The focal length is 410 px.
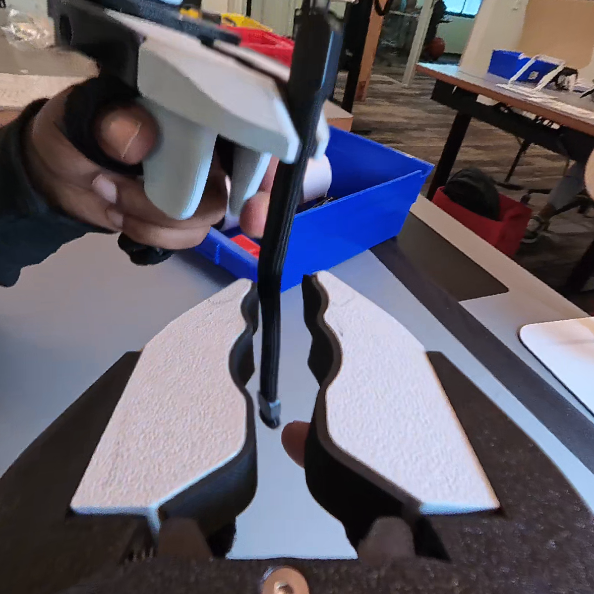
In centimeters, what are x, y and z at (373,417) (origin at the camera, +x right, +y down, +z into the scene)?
(1.5, 2.3, 7.8)

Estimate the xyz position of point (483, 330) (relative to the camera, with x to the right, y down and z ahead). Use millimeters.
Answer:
(200, 38, 444)

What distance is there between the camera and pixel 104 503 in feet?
0.202

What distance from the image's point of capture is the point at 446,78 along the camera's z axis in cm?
197.2

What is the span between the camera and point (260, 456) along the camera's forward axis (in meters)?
0.288

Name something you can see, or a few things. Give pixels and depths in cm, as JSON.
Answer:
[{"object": "blue bin", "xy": [367, 191], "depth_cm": 44.3}, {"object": "stick", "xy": [270, 328], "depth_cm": 14.3}]

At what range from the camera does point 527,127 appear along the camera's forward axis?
5.689ft

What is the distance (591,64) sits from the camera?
13.299 feet

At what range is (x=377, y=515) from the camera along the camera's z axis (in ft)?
0.215

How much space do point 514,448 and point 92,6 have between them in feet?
0.575

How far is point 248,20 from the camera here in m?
1.249

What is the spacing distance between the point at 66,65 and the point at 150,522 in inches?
42.89

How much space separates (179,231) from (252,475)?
146 millimetres

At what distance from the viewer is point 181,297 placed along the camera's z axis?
0.415 m

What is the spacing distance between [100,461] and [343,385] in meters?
0.048
